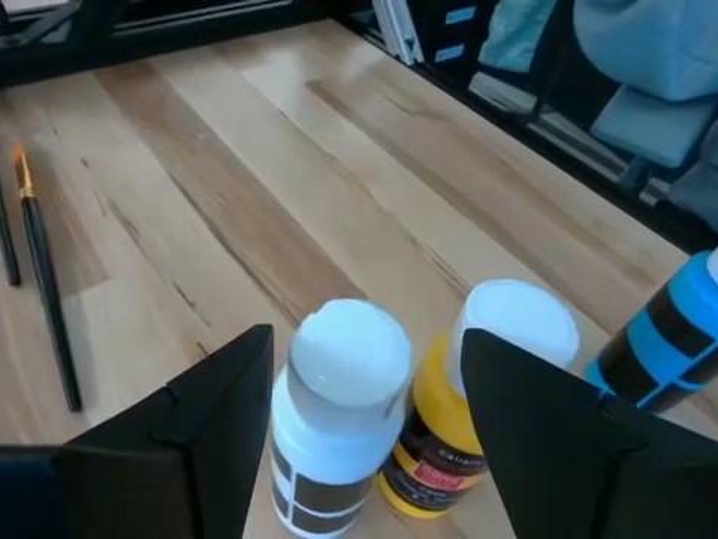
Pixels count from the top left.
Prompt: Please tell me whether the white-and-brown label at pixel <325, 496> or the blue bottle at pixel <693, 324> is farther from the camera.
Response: The blue bottle

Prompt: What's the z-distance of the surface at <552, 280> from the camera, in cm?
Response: 26.6 centimeters

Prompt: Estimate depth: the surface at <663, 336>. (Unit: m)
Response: 0.182 meters

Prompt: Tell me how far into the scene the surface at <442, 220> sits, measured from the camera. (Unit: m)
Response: 0.287 meters

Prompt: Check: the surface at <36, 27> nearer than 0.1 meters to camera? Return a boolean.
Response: False

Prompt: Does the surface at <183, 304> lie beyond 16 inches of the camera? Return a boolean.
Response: False

